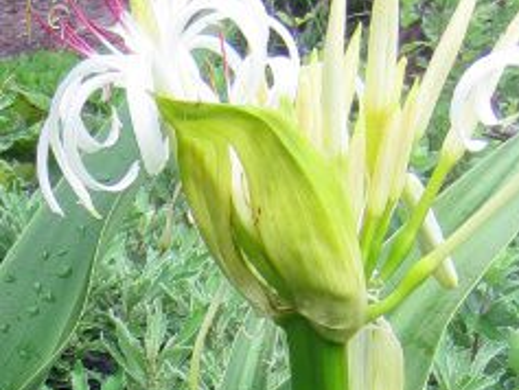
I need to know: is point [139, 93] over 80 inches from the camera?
no
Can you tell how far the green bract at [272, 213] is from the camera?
Measured from the camera, the green bract at [272, 213] is 35.0 inches away.
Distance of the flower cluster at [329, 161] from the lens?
From the look of it, the flower cluster at [329, 161] is 36.0 inches from the camera.
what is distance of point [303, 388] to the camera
The distance from the camera to point [303, 388] comes out to 36.9 inches.
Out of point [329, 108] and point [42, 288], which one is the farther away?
Between point [329, 108] and point [42, 288], the one lying at greater depth is point [42, 288].
